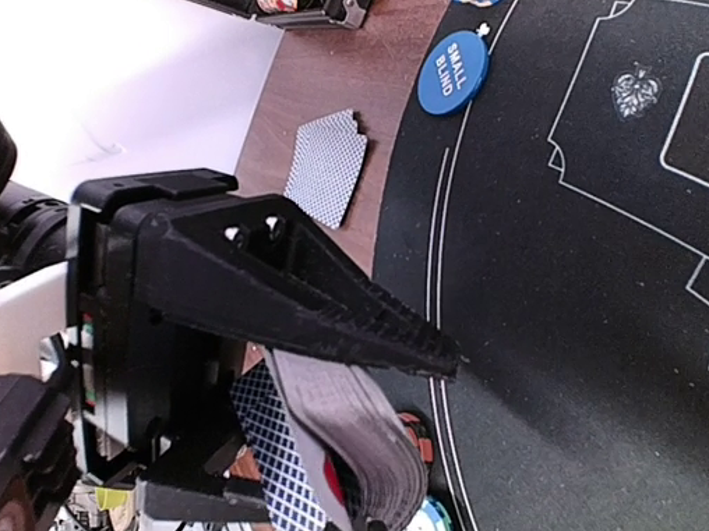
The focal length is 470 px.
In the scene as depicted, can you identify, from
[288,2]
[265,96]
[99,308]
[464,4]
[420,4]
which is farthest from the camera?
[265,96]

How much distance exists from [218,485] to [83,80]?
516 millimetres

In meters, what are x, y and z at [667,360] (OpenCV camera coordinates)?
(0.097, 0.028, 0.123)

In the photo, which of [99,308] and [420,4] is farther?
[420,4]

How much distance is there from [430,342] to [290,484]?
2.04 inches

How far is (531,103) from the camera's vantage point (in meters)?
0.186

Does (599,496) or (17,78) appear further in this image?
(17,78)

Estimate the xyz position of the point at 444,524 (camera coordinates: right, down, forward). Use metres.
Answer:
(0.037, 0.105, 0.171)

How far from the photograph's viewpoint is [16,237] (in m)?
0.133

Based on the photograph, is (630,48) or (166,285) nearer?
(166,285)

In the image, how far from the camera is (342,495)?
3.47 inches

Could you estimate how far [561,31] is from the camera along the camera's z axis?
175 mm

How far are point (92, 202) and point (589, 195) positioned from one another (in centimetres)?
15.9

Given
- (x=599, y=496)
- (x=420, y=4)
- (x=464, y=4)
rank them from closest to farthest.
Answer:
(x=599, y=496)
(x=464, y=4)
(x=420, y=4)

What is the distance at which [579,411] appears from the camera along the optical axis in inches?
5.70

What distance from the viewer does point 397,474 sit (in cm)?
9.5

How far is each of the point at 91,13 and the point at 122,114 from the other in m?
0.131

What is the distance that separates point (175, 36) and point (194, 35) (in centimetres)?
2.3

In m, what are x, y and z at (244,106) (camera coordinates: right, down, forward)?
(-0.134, -0.197, 0.554)

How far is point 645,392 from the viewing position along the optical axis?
0.127 metres

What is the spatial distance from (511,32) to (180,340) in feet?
0.643

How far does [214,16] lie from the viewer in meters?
0.492

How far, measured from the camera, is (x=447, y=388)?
0.651ft
